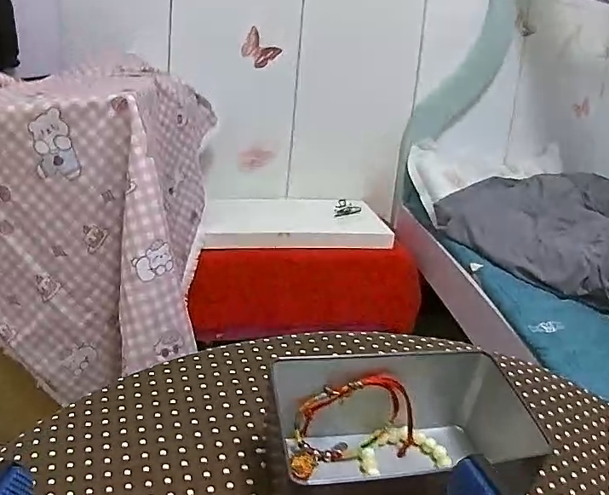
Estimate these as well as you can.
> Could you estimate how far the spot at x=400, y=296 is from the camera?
156 cm.
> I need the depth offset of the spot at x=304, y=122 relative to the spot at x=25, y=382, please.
64 cm.
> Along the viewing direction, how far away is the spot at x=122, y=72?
122 cm.
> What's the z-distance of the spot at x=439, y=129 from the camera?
171 cm.
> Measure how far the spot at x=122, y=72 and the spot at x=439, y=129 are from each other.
102 cm.
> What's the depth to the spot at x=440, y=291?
146 cm.
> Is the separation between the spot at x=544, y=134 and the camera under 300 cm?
Yes.
